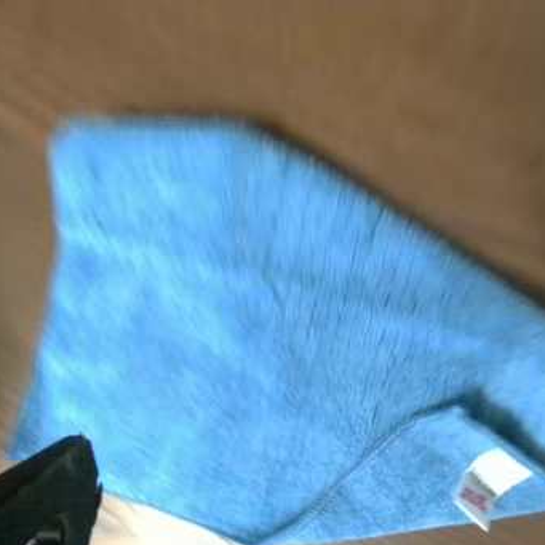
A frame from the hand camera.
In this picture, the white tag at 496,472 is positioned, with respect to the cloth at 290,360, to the right.
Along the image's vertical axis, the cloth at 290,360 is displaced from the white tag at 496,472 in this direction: up.
